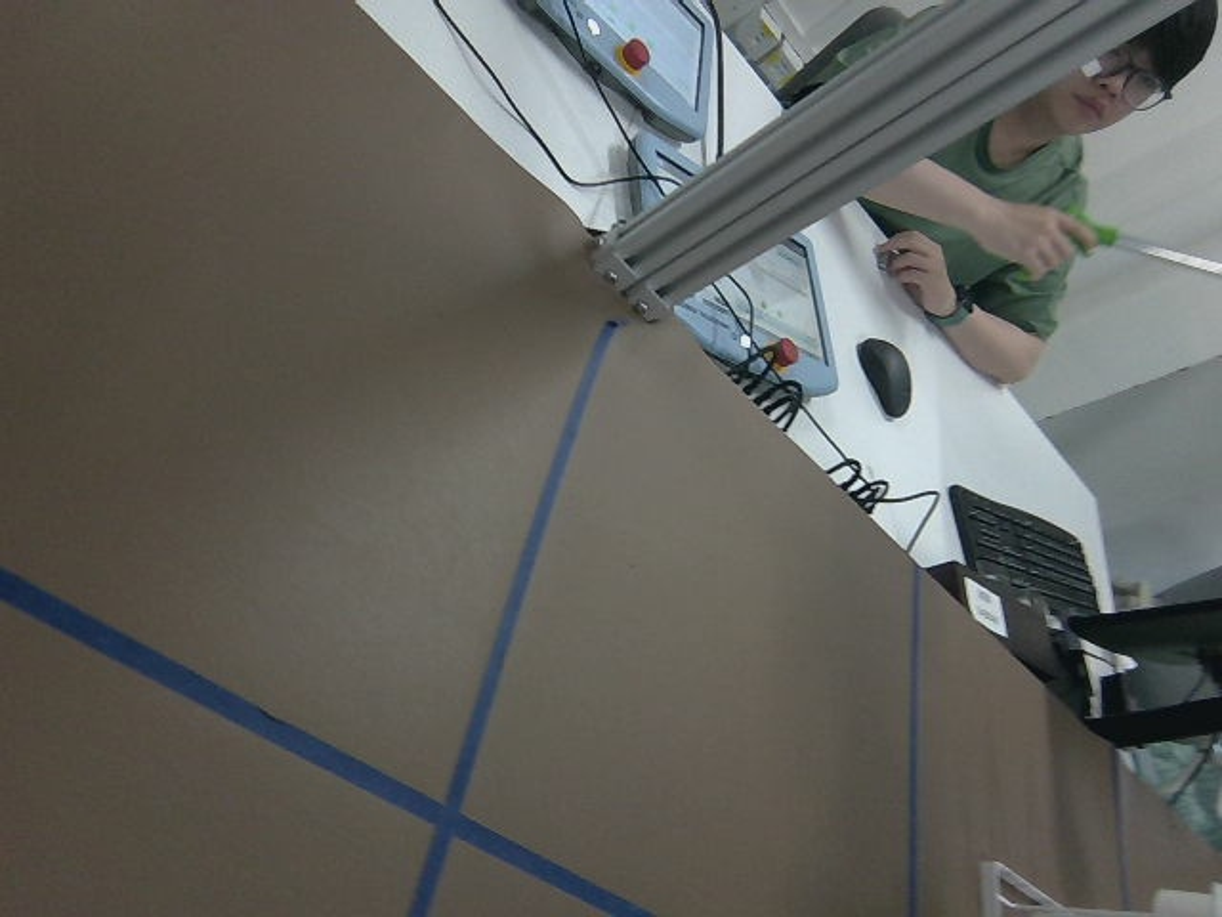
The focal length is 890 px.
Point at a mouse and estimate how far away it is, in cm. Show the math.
Pixel: (884, 363)
Endpoints: (871, 339), (906, 409)
Apparent span = √((906 − 871)² + (409 − 339)²) = 78 px
True span ≈ 9.0 cm
Depth = focal length × true span ÷ apparent span = 890 × 9.0 ÷ 78 = 102.7 cm
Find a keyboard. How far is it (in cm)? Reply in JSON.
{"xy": [1012, 545], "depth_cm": 106.6}
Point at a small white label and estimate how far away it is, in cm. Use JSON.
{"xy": [986, 610], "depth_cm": 80.7}
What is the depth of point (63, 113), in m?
0.41
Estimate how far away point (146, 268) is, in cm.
41.2
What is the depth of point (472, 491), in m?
0.48
